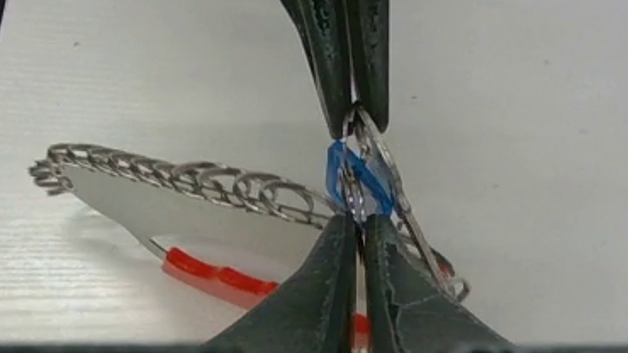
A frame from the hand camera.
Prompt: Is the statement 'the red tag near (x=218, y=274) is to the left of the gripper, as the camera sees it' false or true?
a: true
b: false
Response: a

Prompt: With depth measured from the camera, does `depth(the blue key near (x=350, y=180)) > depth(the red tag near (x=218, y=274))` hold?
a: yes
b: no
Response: b

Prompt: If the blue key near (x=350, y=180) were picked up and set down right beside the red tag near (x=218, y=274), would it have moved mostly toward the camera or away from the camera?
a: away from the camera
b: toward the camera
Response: a

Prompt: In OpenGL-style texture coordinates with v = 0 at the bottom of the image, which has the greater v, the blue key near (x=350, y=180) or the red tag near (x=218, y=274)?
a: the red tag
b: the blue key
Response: b

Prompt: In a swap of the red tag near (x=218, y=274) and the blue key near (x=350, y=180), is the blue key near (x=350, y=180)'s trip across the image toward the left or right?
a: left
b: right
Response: a

